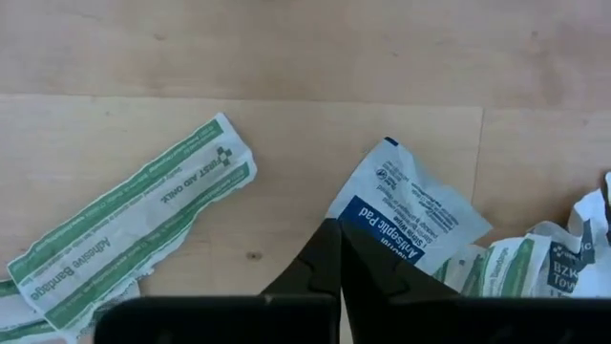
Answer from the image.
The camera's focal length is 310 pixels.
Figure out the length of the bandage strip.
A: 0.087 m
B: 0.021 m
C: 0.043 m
A
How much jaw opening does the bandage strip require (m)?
0.029 m
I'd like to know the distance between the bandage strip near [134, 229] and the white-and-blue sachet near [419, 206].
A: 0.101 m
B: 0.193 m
A
